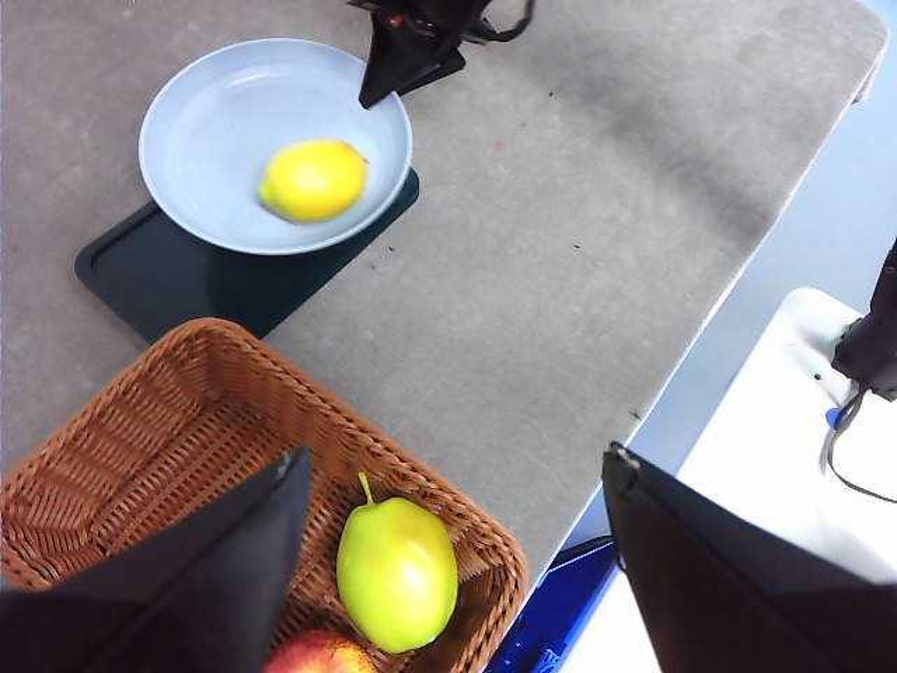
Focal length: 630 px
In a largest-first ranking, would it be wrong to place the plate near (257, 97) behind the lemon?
yes
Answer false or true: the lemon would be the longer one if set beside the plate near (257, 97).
false
